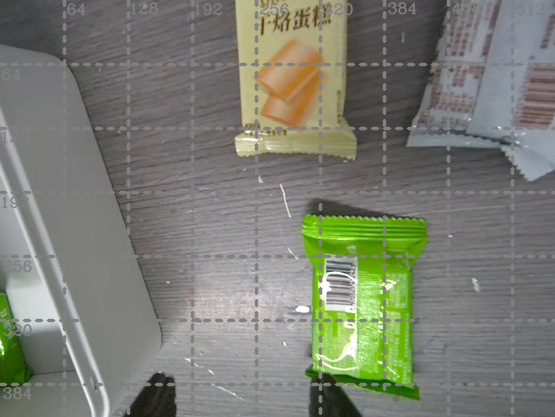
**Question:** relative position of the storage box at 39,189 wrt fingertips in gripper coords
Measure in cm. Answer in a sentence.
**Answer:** The storage box at 39,189 is 9.0 cm left, 3.0 cm up and 6.1 cm forward.

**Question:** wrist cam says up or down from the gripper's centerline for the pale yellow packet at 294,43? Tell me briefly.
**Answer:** Looks like up.

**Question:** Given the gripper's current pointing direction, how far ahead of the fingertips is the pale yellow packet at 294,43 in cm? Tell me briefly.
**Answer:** 8.5 cm in the pointing direction.

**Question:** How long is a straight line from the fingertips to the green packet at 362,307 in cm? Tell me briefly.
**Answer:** Estimated at 7.7 cm.

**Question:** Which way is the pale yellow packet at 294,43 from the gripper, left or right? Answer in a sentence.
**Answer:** I'm going with right.

